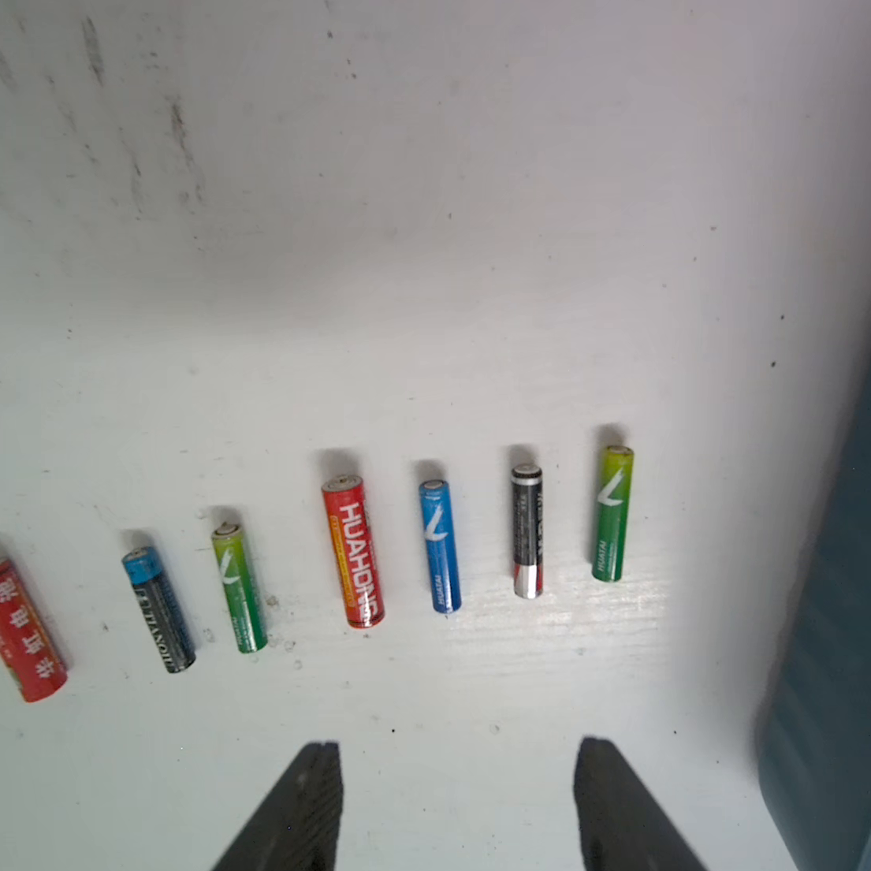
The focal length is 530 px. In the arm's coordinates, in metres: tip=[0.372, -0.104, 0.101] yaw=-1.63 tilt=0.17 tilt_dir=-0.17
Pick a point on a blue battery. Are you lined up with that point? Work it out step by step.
Blue battery: at (435, 490)
Where the gripper would land: (459, 549)
Gap right in the picture ≈ -0.007 m
Gap up in the picture ≈ 0.021 m
Picture right, in the arm's axes = (cos(yaw), sin(yaw)) = (cos(-1.63), sin(-1.63)) = (-0.059, -0.998)
Picture up, in the arm's axes = (-sin(yaw), cos(yaw)) = (0.998, -0.059)
Move = gap right × picture right + gap up × picture up = -0.007 × (-0.059, -0.998) + 0.021 × (0.998, -0.059) = (0.021, 0.006) m
New position = tip + move = (0.372, -0.104) + (0.021, 0.006) = (0.393, -0.098) m
Distance to move = √(0.021² + 0.006²) = 0.022 m
Lined up (within 0.02 m)? 0.022 ≥ 0.02, so no
